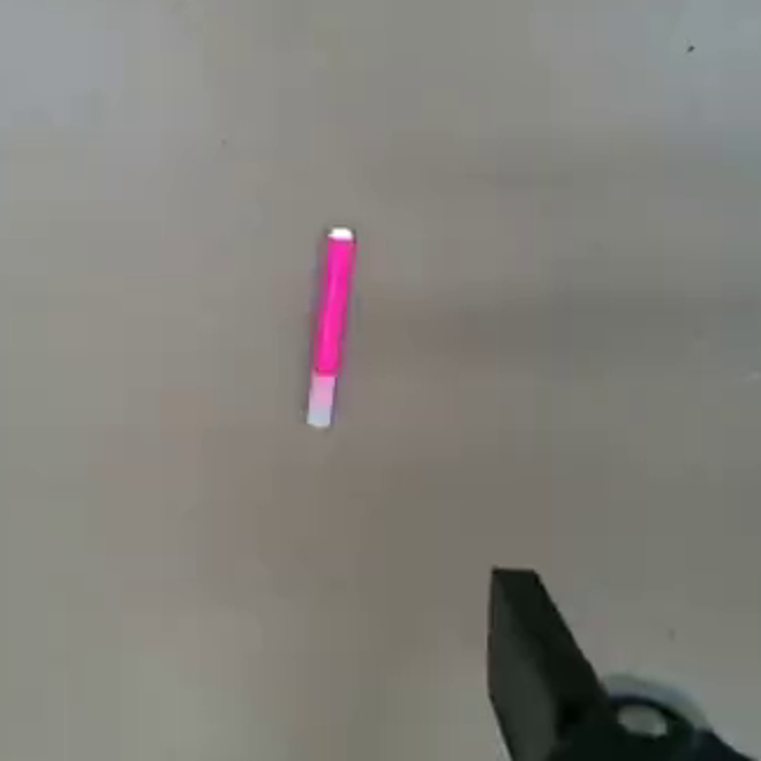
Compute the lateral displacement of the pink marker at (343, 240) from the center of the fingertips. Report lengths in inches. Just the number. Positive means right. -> 1.7
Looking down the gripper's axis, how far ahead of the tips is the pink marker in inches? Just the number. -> 17.3
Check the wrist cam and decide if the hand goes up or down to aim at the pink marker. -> up
